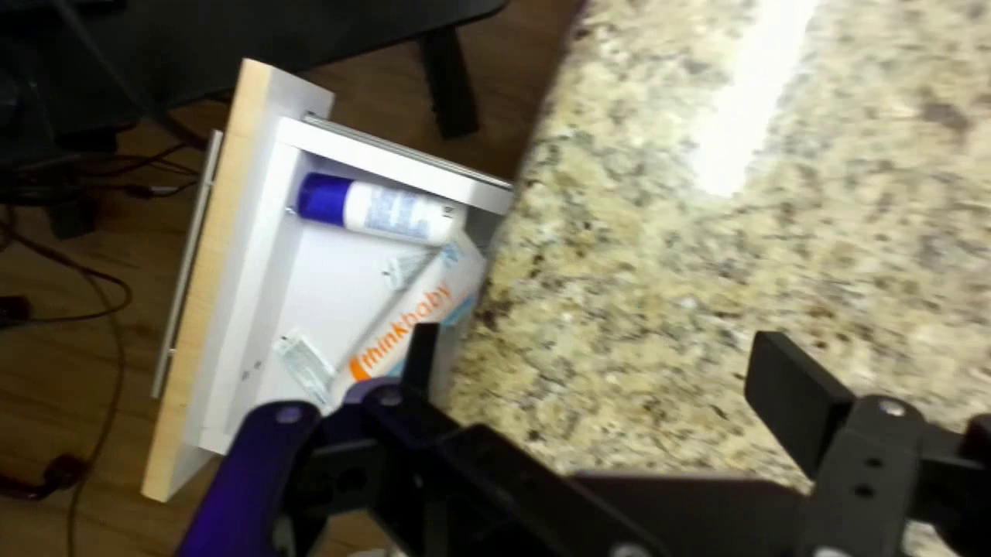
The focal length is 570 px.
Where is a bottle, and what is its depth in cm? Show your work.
Position in the image: (376, 210)
Edge pixels: (299, 193), (462, 227)
Span in the image = sqrt((462 - 299)**2 + (227 - 193)**2) = 167 px
Physical span ~ 11.7 cm
Depth = focal length * physical span / span in the image = 570 * 11.7 / 167 = 39.9 cm
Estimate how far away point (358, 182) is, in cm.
39.4
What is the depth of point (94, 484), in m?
1.324
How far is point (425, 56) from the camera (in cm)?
102.7
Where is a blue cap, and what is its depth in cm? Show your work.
Position in the image: (325, 188)
Edge pixels: (299, 192), (344, 202)
Span in the image = sqrt((344 - 299)**2 + (202 - 192)**2) = 46 px
Physical span ~ 3.3 cm
Depth = focal length * physical span / span in the image = 570 * 3.3 / 46 = 40.9 cm
